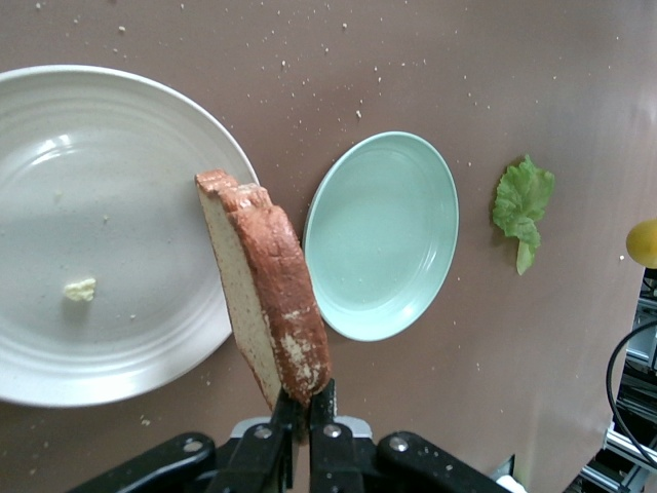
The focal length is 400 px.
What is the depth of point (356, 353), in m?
0.43
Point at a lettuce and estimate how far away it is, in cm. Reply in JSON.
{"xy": [526, 187], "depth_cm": 55.0}
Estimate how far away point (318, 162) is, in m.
0.35
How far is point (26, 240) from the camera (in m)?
0.23
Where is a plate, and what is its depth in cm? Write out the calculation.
Location: (106, 148)
Opposite edges: (128, 74), (128, 396)
Apparent size = 396 - 74 = 322 px
True size ~ 20.3 cm
Distance from the camera = focal length * true size / apparent size = 400 * 20.3 / 322 = 25.2 cm
